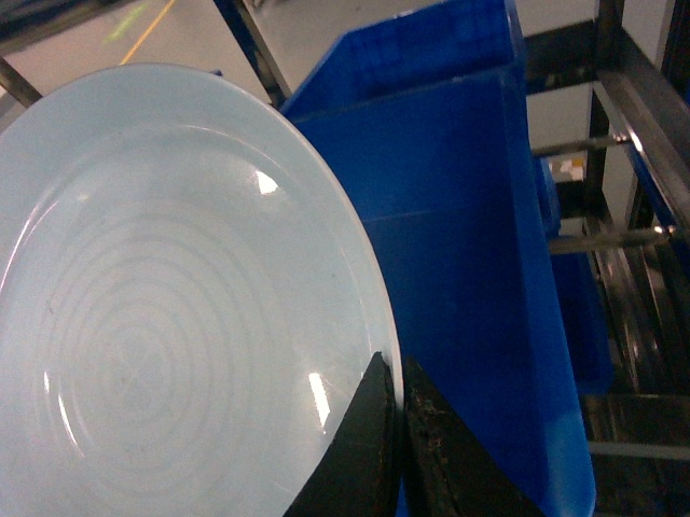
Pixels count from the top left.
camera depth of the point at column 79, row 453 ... 14.0 centimeters
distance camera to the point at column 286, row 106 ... 61.0 centimeters
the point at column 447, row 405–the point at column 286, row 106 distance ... 59.9 centimeters
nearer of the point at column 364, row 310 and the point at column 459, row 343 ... the point at column 364, row 310
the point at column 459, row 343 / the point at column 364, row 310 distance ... 35.5 centimeters
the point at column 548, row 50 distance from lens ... 79.3 centimeters
